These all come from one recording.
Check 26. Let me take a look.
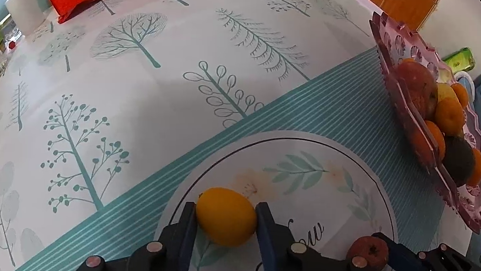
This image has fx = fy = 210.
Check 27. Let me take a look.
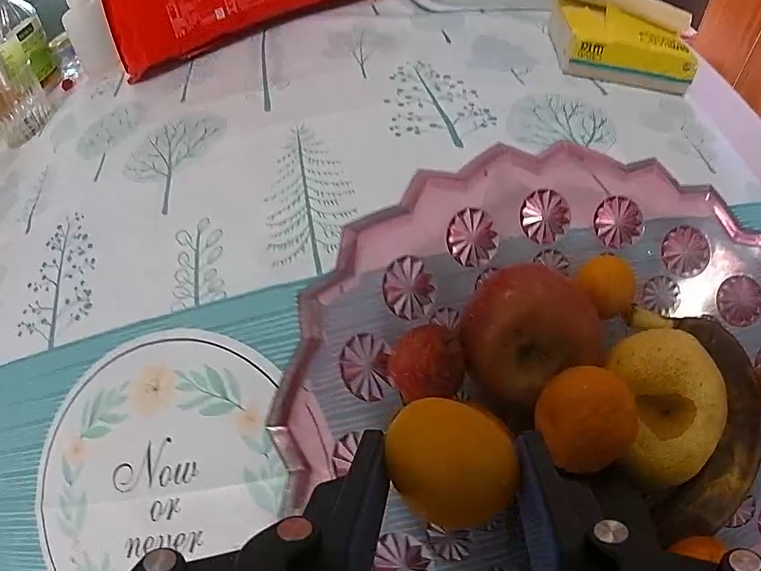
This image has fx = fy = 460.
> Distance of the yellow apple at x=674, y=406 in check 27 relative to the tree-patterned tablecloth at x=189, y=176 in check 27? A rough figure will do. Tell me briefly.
approx 353 mm
